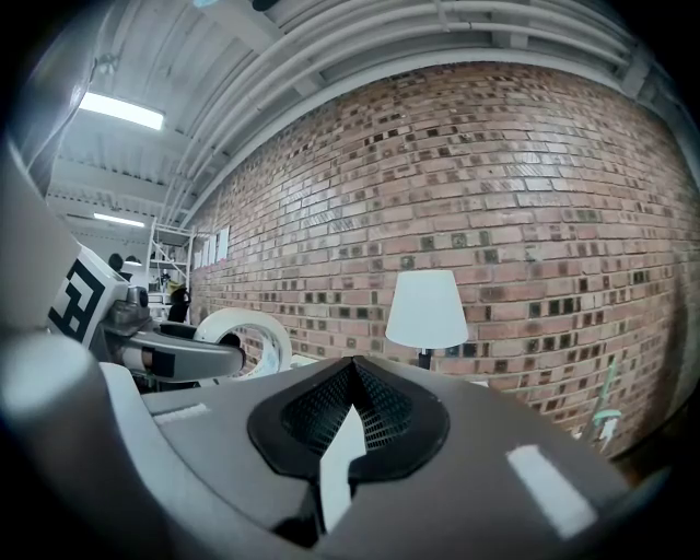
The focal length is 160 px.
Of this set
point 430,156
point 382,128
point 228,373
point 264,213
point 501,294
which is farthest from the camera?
point 264,213

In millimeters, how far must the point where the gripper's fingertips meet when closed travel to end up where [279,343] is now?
95

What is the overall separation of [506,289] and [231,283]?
1.551 metres

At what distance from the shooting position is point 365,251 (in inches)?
23.96

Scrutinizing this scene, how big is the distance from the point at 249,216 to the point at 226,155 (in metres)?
1.372

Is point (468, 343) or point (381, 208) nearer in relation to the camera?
point (468, 343)

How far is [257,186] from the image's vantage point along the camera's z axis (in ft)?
3.397

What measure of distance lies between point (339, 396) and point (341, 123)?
3.698ft

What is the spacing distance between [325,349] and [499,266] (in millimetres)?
707

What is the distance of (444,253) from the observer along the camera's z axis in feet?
1.594

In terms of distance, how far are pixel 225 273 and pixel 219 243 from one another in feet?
1.275

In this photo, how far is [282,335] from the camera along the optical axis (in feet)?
0.550

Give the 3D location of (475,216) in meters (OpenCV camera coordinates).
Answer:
(0.392, -0.194, 0.444)

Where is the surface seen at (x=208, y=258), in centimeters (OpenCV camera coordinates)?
(-153.3, -18.7, 141.4)

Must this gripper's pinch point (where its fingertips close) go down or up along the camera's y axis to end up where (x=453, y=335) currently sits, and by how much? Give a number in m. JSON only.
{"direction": "down", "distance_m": 0.069}

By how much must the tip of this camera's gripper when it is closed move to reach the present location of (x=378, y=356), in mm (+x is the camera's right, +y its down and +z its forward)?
(100, 235, 452)

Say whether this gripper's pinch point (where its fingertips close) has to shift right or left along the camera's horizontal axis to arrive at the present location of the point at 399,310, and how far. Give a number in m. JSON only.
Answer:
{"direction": "right", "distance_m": 0.114}

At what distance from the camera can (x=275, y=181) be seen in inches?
36.65

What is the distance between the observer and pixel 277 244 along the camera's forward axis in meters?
0.849

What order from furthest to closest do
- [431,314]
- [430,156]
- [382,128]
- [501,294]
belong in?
1. [382,128]
2. [430,156]
3. [501,294]
4. [431,314]

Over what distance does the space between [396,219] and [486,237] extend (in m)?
0.305

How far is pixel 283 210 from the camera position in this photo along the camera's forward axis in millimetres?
850

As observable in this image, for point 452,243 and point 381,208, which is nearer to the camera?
point 452,243

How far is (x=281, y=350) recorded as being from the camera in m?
0.165

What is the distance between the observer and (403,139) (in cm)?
56.5

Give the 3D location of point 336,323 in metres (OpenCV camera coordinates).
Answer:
(-0.068, 0.188, 0.647)

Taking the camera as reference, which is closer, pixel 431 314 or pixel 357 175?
pixel 431 314
